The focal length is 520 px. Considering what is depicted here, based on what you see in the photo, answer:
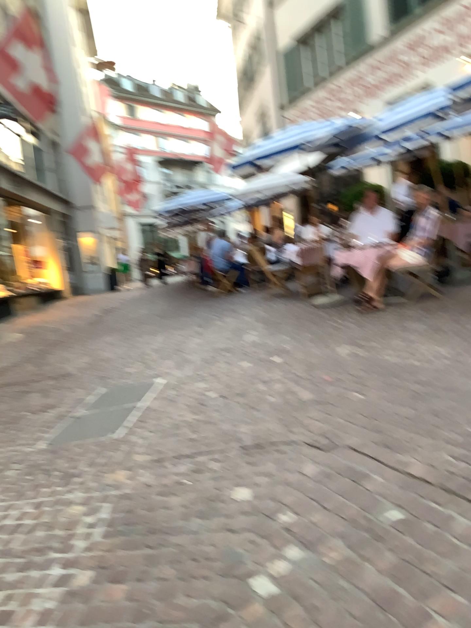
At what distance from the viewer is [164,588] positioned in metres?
2.04

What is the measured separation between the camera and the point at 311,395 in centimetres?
377

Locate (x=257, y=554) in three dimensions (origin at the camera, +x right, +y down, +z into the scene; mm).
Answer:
(95, 1012, 2139)

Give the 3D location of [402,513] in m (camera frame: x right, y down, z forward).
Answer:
(0.71, 0.86, 2.20)

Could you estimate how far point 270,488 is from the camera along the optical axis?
2613mm

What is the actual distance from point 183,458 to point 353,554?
135 cm

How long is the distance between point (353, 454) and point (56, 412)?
2.79 metres

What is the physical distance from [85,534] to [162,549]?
0.46 meters

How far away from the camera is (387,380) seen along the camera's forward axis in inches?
148

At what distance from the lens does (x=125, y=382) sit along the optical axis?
4.99 meters

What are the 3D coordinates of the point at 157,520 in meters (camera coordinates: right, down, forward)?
(-0.37, 1.03, 2.53)

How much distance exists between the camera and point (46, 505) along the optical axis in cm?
289

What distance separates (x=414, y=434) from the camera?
2861 mm

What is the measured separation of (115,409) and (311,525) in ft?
7.90

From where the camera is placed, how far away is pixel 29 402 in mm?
4898

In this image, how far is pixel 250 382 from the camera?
14.1 feet

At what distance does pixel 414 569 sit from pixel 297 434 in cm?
132

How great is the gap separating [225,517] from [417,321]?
2.76 m
